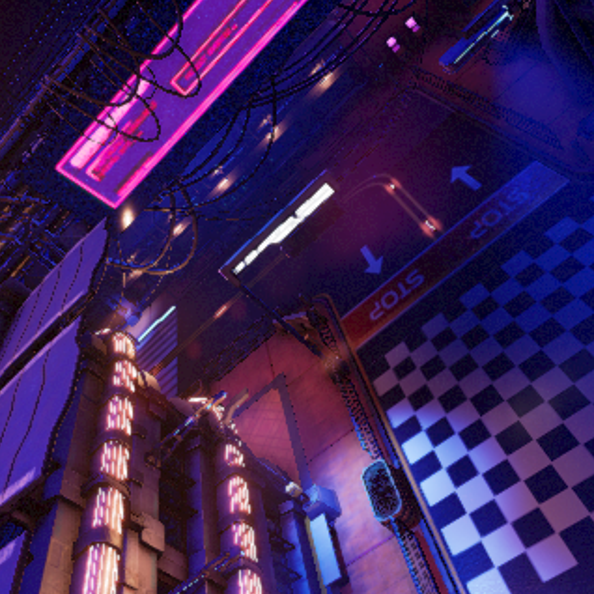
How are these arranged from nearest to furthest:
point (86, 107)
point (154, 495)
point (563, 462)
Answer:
point (154, 495) < point (563, 462) < point (86, 107)

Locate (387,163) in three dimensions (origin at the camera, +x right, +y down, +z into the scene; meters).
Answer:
(4.90, -7.49, 35.73)

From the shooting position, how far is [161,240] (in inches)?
1838

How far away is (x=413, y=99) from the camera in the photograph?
3869 cm

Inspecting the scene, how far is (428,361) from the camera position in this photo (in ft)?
76.2

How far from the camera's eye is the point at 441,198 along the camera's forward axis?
29634 millimetres

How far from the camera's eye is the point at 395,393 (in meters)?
23.3

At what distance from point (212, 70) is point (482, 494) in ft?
50.8

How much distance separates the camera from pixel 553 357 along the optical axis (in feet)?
64.8

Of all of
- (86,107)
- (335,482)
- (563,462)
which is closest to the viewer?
(563,462)

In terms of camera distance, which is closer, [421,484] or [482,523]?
[482,523]

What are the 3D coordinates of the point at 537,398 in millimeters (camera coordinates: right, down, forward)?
(7107, 3159, 19162)

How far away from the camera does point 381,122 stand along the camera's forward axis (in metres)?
39.9

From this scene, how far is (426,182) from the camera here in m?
31.5

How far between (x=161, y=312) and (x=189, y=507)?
3024cm

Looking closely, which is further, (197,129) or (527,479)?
(197,129)

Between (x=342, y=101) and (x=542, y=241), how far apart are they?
2485cm

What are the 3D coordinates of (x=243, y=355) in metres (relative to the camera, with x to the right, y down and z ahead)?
(-3.06, 3.31, 32.60)

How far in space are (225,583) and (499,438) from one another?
9400mm

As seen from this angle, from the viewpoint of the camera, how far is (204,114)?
66.8 ft

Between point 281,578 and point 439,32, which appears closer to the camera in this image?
point 281,578

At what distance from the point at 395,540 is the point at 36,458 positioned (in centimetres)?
1401

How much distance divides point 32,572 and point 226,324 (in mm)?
26007
